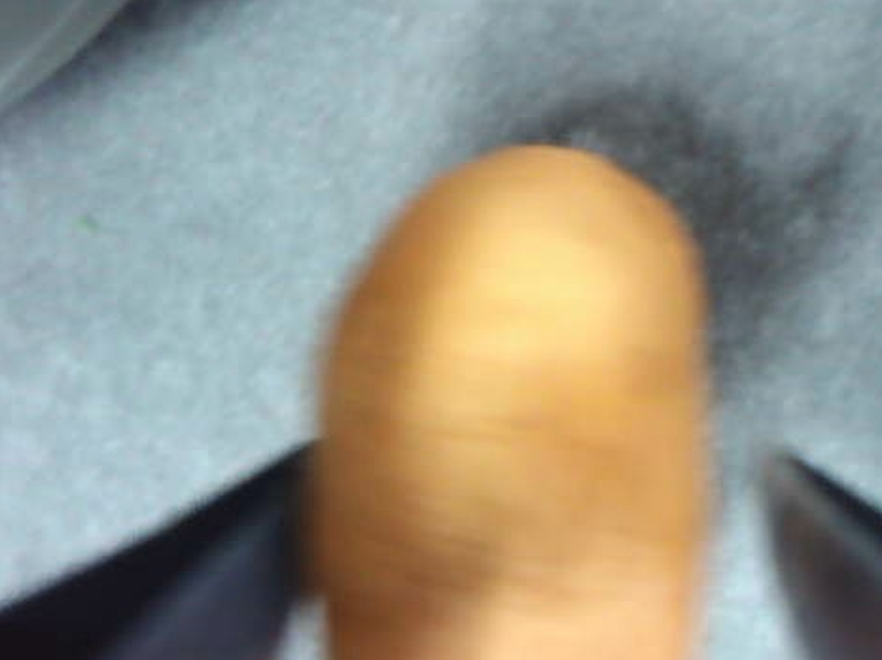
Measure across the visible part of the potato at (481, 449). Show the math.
True span ≈ 4.9 cm
Edge pixels: (313, 449), (706, 449)
Apparent span = 706 − 313 = 393 px
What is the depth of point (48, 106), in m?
0.155
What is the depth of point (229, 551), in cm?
9.4
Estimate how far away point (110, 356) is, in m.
0.163
